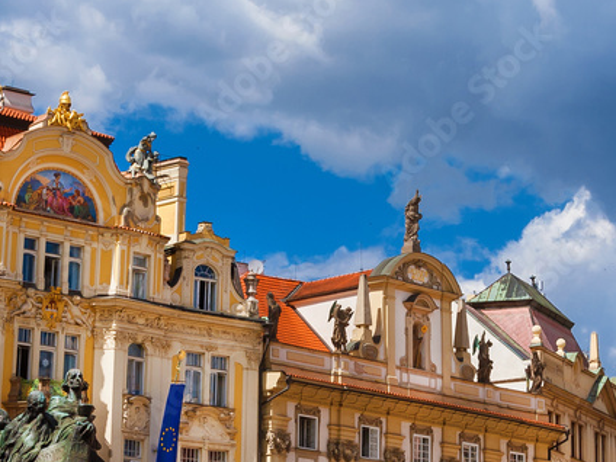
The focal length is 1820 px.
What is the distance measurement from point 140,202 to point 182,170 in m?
3.08

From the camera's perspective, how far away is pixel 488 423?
53326 mm

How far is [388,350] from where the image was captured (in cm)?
5159

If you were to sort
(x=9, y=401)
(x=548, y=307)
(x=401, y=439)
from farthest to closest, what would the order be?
1. (x=548, y=307)
2. (x=401, y=439)
3. (x=9, y=401)

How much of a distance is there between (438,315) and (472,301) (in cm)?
1038

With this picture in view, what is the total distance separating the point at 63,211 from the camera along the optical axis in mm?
45767

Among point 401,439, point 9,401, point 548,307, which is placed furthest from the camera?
point 548,307

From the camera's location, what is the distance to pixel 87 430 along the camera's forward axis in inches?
666

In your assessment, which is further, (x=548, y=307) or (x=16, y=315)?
(x=548, y=307)

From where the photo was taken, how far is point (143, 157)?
4818 centimetres

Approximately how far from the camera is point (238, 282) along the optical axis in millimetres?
50006

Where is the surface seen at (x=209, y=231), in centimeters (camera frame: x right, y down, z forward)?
(-263, 2, 4880)

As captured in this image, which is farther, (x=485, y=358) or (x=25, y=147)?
(x=485, y=358)

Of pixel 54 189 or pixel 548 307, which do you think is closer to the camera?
pixel 54 189

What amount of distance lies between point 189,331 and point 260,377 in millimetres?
2557

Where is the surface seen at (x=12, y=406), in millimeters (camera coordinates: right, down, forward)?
(-6982, 4139, 43084)

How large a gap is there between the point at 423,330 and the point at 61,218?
12726 mm

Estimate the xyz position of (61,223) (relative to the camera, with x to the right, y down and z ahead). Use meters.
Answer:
(-6.11, -0.20, 45.32)

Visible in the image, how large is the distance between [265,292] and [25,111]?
862 centimetres

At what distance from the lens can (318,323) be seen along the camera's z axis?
5370cm

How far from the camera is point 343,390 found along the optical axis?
161 ft

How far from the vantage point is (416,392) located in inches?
2044

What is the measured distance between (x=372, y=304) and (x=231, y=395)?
6.64 meters
